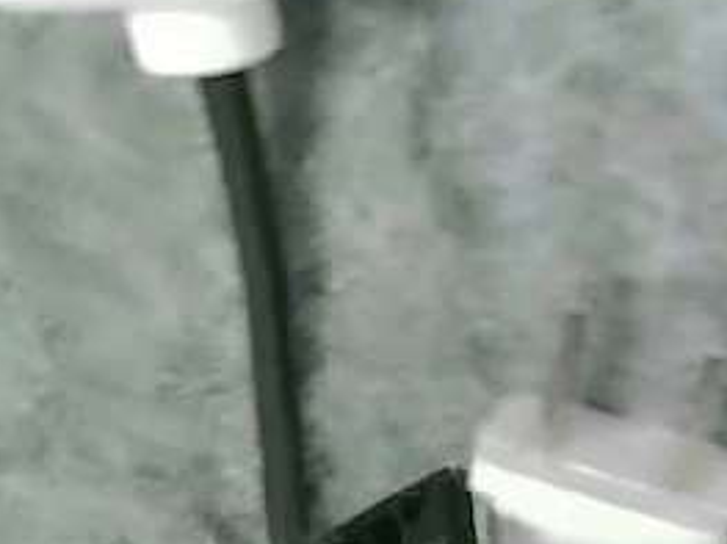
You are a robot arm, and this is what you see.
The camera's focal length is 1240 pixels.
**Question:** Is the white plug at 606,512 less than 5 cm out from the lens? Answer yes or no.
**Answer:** no

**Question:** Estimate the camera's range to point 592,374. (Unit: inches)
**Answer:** 4.4 in

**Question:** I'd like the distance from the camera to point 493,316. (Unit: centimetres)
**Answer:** 11.2 cm

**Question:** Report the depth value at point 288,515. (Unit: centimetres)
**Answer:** 13.2 cm

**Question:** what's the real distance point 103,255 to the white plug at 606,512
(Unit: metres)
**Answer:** 0.055 m

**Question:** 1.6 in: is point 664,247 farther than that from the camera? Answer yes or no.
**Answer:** yes

